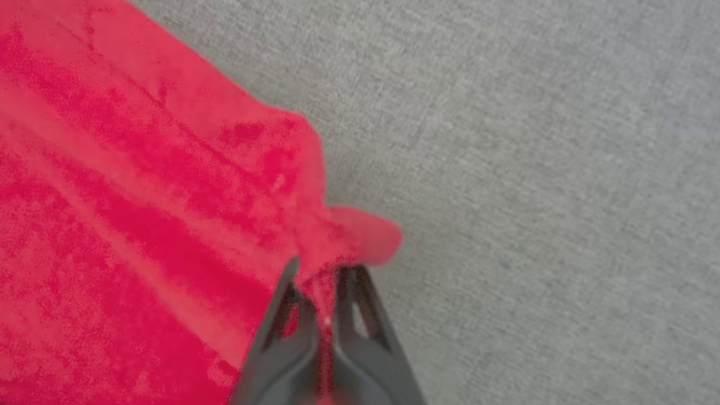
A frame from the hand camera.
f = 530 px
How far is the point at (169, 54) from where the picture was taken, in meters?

0.173 m

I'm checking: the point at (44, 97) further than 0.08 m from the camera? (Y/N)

Y

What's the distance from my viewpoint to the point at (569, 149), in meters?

0.188 m

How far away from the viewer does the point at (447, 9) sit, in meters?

0.193 m

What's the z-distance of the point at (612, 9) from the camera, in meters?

0.199 m

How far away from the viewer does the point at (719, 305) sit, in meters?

0.185 m

